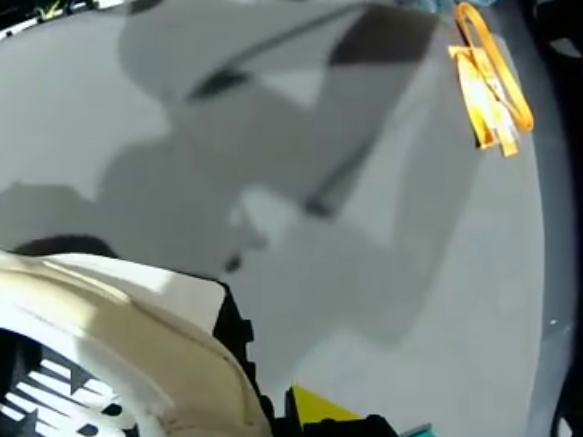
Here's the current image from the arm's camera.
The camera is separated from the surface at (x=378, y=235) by 39 cm.
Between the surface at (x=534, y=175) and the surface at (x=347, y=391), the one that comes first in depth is the surface at (x=347, y=391).
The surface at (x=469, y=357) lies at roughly 42 cm from the camera.
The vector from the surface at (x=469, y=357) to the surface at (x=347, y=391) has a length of 20 cm.
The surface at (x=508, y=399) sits 45 cm from the camera.
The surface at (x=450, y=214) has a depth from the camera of 42 cm.
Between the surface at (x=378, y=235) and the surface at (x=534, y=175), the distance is 35 cm.
